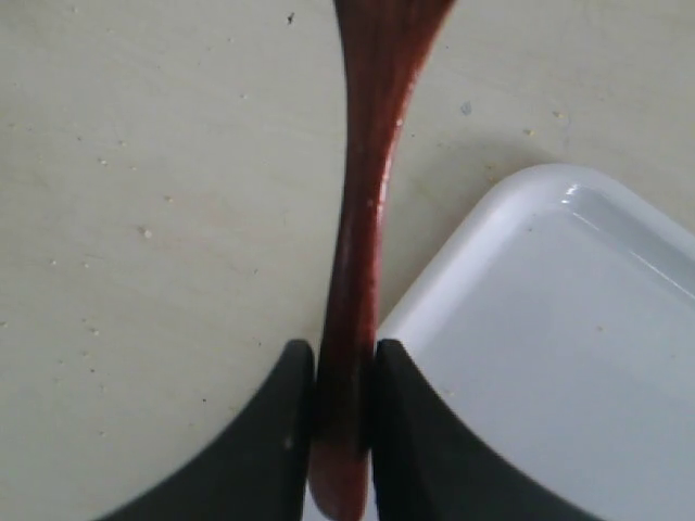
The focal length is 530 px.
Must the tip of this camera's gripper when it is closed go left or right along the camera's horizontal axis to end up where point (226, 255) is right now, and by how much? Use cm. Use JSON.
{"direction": "left", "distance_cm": 4.9}

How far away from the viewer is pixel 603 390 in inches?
8.05

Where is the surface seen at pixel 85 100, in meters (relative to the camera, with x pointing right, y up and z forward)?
(-0.109, 0.058, 0.227)

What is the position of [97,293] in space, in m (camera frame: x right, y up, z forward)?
(-0.107, -0.024, 0.234)

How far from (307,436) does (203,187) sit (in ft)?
0.485

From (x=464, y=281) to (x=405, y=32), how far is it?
129 millimetres

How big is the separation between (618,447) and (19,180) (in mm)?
268

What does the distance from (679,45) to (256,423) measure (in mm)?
196

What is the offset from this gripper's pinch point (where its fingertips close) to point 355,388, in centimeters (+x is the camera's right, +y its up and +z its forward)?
(0.3, 0.3, -1.7)

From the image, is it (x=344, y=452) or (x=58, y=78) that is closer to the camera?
(x=344, y=452)

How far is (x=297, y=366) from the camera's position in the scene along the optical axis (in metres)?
0.101

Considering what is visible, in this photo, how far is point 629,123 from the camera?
0.195 metres

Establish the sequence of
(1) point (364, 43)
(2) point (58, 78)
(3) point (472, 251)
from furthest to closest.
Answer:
(2) point (58, 78)
(3) point (472, 251)
(1) point (364, 43)

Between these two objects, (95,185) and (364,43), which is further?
(95,185)

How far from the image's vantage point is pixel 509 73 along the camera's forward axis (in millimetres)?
200

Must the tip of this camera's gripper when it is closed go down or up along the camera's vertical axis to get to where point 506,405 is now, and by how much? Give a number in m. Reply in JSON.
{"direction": "down", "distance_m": 0.034}

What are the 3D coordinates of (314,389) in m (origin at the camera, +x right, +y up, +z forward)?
(-0.006, -0.029, 0.101)

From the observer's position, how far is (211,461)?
7.2 cm

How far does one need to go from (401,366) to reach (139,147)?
16.8 cm

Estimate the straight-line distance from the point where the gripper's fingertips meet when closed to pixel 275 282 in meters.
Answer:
0.106

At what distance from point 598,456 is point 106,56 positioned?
0.828 ft

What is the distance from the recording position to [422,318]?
20.9 centimetres

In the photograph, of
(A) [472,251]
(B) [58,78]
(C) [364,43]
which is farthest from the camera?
(B) [58,78]

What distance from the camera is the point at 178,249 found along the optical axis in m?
0.227

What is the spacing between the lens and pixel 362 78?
3.87 inches

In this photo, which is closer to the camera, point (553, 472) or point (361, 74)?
point (361, 74)

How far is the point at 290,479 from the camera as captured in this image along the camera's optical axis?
69mm
